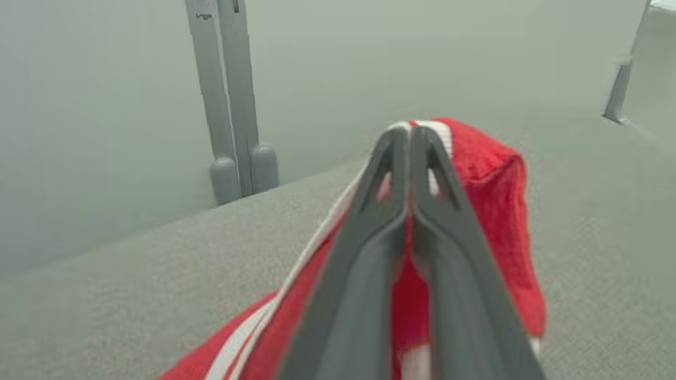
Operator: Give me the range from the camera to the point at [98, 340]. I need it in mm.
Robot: 352 millimetres or so.
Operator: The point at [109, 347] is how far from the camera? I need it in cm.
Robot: I'd estimate 34.8 centimetres.
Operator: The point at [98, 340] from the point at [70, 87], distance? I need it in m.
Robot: That's roughly 0.367 metres.
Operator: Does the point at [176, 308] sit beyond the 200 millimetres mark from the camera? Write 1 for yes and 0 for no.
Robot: 1
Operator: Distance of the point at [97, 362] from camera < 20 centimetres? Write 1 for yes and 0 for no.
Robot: 0
